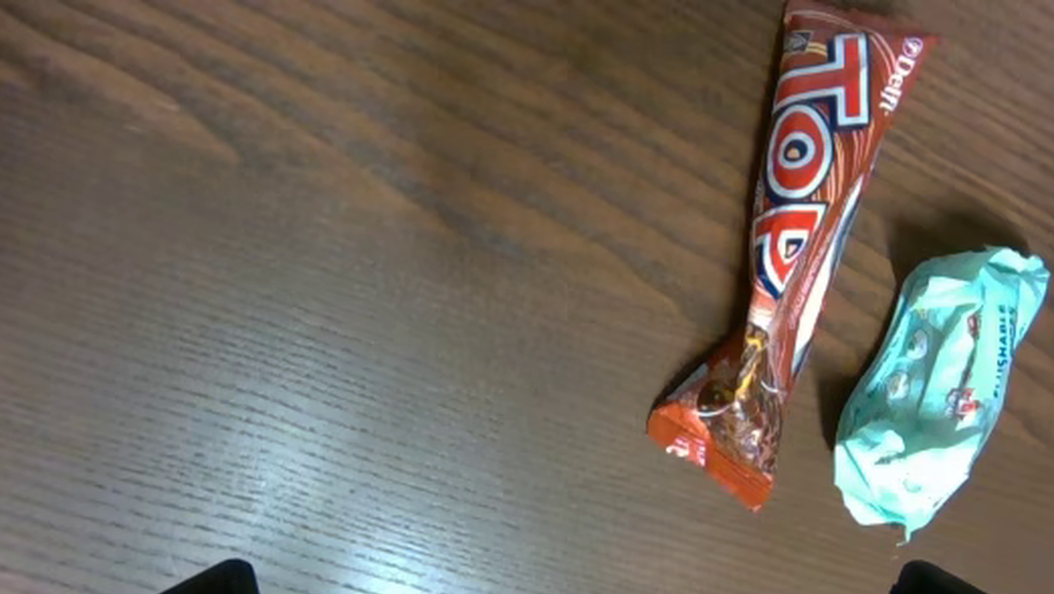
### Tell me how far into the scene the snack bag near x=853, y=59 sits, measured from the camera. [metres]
0.214 metres.

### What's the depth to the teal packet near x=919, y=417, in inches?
9.6 inches.

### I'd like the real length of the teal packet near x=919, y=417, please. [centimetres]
11.3 centimetres.

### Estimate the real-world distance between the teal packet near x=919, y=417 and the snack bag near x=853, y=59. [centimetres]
12.9 centimetres.

